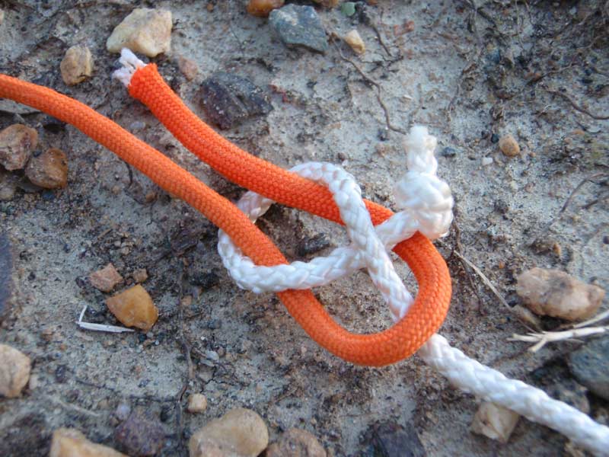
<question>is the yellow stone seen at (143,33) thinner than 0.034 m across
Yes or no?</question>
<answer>yes</answer>
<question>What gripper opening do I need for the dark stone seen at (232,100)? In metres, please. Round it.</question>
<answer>Best guess: 0.02 m.</answer>
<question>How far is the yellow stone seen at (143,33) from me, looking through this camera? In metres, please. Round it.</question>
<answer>Looks like 0.23 m.</answer>
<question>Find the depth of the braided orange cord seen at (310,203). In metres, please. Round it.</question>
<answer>Its depth is about 0.20 m.</answer>
